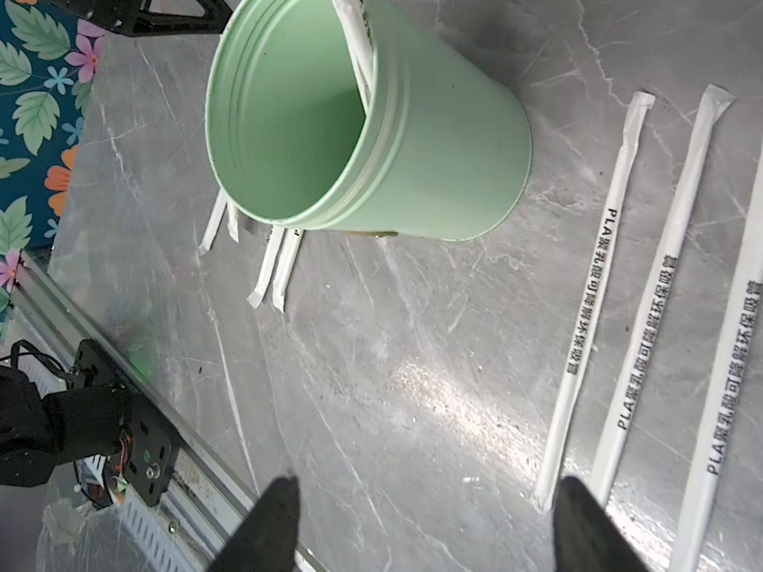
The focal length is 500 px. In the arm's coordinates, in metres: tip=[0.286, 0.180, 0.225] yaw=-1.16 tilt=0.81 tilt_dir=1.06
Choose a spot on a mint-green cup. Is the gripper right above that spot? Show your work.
Mint-green cup: pixel (423, 165)
Going straight down, the gripper lands at: (624, 375)
Error right in the picture ≈ -0.057 m
Error up in the picture ≈ 0.091 m
Picture right, in the arm's axes = (cos(yaw), sin(yaw)) = (cos(-1.16), sin(-1.16)) = (0.399, -0.917)
Picture up, in the arm's axes = (-sin(yaw), cos(yaw)) = (0.917, 0.399)
Move = error right · picture right + error up · picture up = -0.057 · (0.399, -0.917) + 0.091 · (0.917, 0.399) = (0.061, 0.089) m
New position = tip + move = (0.286, 0.180) + (0.061, 0.089) = (0.347, 0.269) m
Distance to move = √(0.061² + 0.089²) = 0.108 m
Lined up (within 0.02 m)? 0.108 ≥ 0.02, so no
